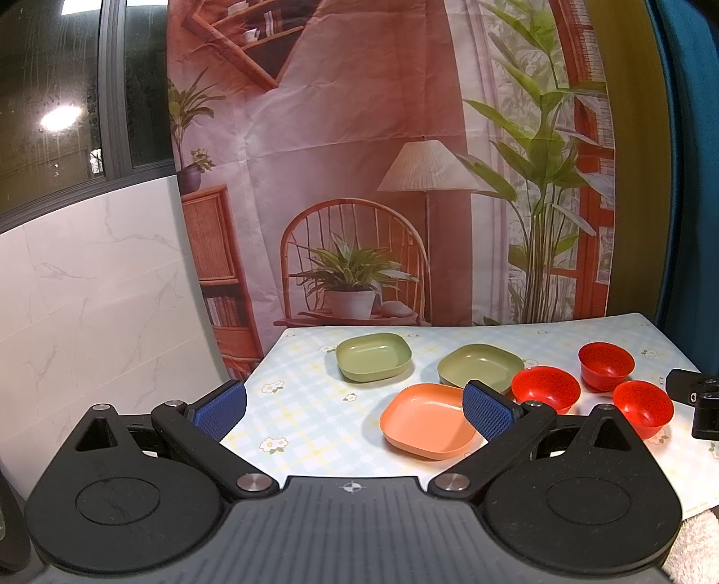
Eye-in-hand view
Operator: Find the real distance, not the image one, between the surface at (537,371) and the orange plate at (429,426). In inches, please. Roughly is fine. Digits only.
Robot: 8
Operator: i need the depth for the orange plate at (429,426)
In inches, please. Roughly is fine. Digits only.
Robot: 19
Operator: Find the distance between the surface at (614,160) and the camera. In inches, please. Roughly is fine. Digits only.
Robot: 23
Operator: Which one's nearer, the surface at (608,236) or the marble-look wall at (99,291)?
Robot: surface at (608,236)
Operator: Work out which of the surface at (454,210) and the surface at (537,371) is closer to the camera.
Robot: surface at (537,371)
